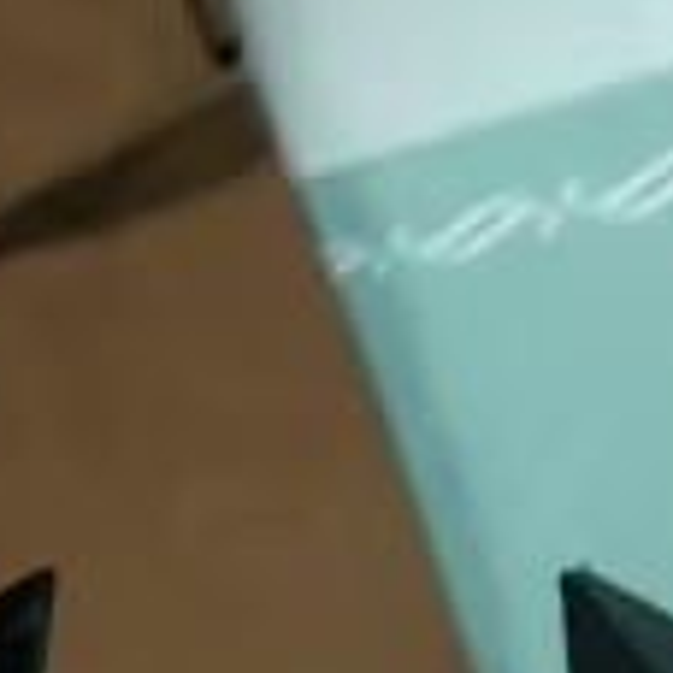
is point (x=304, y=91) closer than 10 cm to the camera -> Nope.
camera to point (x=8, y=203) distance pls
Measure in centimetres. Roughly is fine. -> 30 cm.
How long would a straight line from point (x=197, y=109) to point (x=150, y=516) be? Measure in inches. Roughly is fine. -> 4 in.
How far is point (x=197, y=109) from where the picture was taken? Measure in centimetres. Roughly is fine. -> 27 cm.
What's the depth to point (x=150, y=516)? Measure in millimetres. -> 315 mm.
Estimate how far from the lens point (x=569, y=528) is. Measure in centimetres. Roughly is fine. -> 28 cm.
